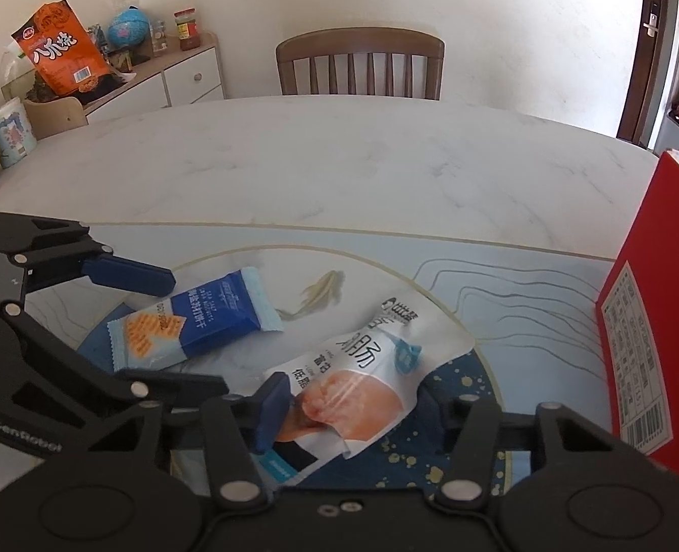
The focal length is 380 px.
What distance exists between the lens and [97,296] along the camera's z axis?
226 millimetres

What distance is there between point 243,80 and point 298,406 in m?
1.218

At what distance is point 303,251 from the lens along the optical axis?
0.243 m

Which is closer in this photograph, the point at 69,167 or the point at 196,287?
the point at 196,287

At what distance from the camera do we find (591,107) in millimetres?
889

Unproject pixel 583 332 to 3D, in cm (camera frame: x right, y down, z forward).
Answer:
(14.0, 3.1, 18.1)

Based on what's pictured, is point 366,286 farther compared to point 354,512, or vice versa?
point 366,286

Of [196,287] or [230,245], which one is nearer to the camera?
[196,287]

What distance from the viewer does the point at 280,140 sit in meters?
0.375

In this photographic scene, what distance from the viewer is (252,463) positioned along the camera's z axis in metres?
0.064

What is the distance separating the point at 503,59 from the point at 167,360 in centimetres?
112.8

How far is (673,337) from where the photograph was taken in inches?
4.11

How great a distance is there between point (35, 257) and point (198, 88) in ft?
3.358

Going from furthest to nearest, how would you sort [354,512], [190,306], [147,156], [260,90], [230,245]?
[260,90], [147,156], [230,245], [190,306], [354,512]

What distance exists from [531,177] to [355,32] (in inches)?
32.34

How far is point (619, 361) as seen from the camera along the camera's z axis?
14.7 centimetres

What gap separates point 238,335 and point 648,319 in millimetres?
204

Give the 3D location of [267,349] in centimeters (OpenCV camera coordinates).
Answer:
(-3.8, 3.8, 18.9)

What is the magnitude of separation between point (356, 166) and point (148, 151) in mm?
267

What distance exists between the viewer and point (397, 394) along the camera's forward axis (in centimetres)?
14.0

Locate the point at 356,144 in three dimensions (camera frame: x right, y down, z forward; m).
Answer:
(0.016, -0.129, 0.354)

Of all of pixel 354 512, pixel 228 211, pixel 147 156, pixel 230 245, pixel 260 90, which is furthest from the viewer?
pixel 260 90

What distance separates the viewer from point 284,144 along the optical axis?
36.7 centimetres
